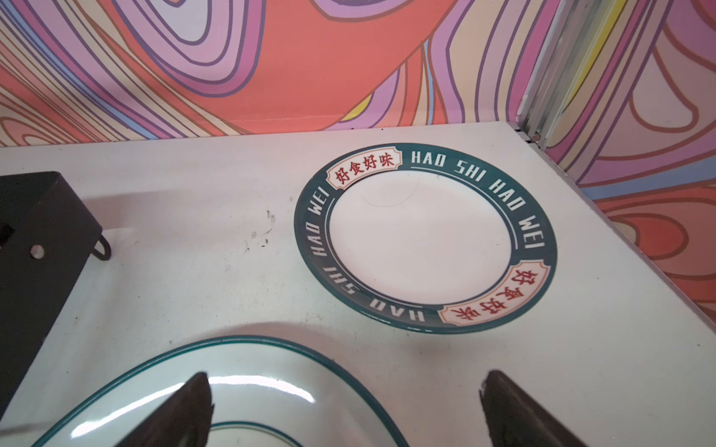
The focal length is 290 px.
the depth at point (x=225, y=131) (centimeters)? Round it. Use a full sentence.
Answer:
The distance from the camera to point (x=225, y=131) is 40 centimeters.
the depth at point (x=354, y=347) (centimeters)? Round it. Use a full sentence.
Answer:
The distance from the camera to point (x=354, y=347) is 18 centimeters.
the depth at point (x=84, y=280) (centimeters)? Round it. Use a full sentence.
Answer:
The distance from the camera to point (x=84, y=280) is 21 centimeters.
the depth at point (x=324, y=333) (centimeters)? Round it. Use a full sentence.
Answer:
The distance from the camera to point (x=324, y=333) is 19 centimeters.
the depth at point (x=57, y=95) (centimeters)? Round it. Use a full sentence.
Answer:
The distance from the camera to point (x=57, y=95) is 35 centimeters.
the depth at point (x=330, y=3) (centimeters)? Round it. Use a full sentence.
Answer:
The distance from the camera to point (x=330, y=3) is 33 centimeters.
